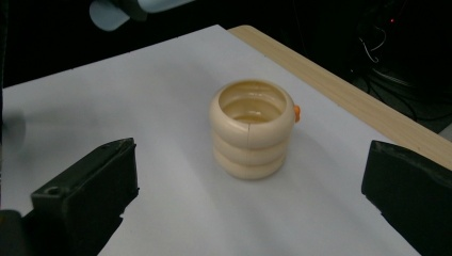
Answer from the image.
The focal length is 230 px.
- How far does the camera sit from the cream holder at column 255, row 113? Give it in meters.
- ~0.322 meters
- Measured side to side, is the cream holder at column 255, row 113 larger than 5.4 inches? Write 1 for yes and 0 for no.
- 0
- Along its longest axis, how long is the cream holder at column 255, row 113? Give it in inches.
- ~4.9 inches
